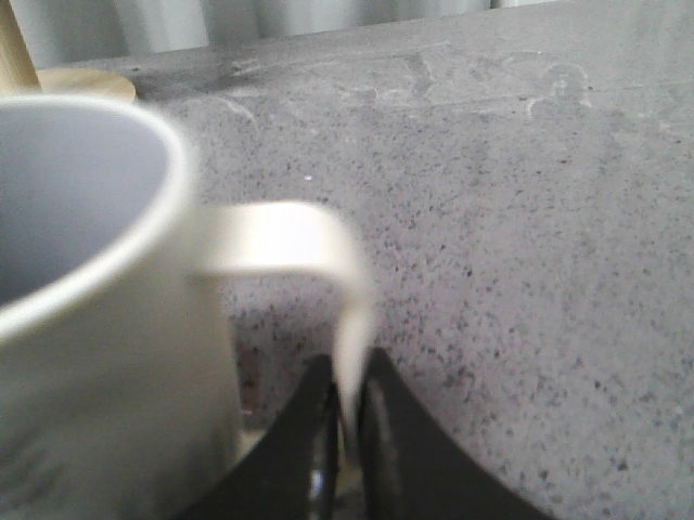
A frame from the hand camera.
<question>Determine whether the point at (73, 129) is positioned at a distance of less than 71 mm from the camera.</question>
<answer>no</answer>
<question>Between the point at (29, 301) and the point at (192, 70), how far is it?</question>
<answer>About 397 mm, straight-line.</answer>
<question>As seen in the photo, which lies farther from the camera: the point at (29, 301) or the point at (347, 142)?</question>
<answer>That's the point at (347, 142).</answer>
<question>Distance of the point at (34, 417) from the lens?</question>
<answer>The depth is 73 mm.</answer>
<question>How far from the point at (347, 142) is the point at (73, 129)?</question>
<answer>Around 205 mm.</answer>
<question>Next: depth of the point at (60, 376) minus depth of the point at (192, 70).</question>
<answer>Approximately -355 mm.</answer>
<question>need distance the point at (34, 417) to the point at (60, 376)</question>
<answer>It comes to 7 mm.</answer>
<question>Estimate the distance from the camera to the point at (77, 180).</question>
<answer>Depth: 111 mm.</answer>
